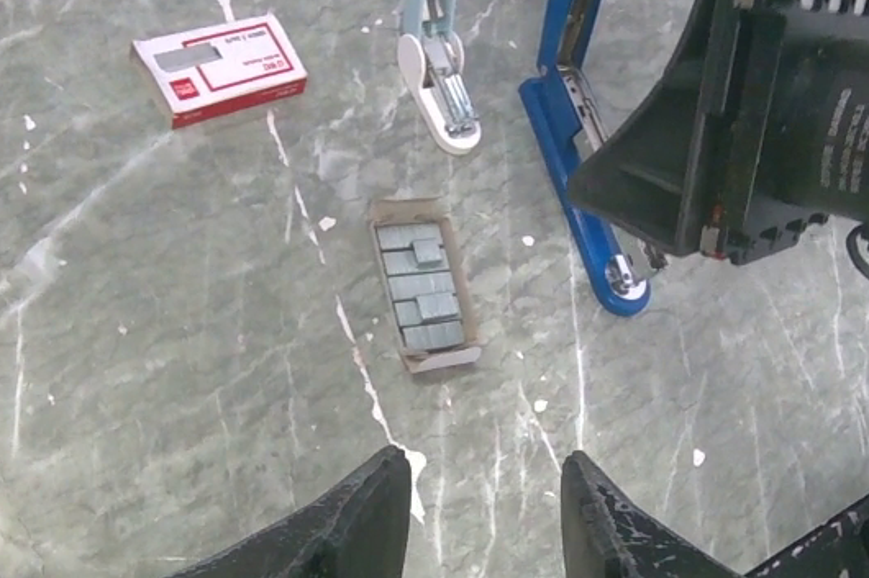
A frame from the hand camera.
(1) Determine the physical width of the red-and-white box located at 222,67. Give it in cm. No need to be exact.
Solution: 4
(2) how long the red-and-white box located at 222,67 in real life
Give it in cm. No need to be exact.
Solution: 7
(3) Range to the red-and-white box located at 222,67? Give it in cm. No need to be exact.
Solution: 33
